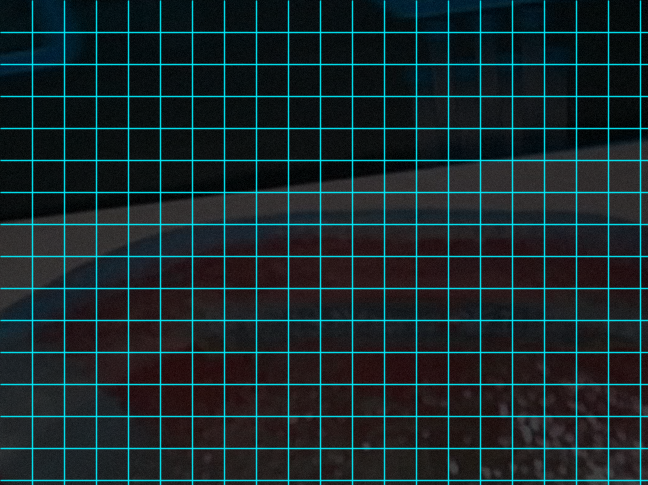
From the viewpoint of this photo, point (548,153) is 31.6 inches away.
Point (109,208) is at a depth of 33.2 inches.
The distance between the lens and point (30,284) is 31.2 inches.
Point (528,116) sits 31.3 inches from the camera.
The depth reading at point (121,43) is 29.3 inches.
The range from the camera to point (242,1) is 28.3 inches.
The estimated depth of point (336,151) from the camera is 32.1 inches.
